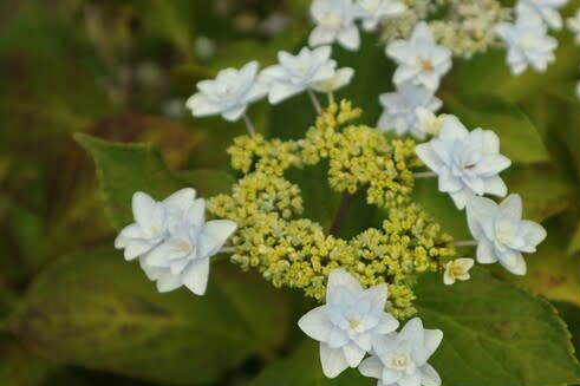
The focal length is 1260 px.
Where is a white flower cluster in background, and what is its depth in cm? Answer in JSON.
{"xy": [268, 84], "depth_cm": 50.3}
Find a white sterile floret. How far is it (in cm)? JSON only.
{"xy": [347, 321], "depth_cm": 43.6}
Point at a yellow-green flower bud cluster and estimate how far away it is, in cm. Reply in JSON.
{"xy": [305, 236], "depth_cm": 45.6}
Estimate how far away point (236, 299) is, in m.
0.614
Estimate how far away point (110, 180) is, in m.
0.495
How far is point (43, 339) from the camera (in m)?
0.581
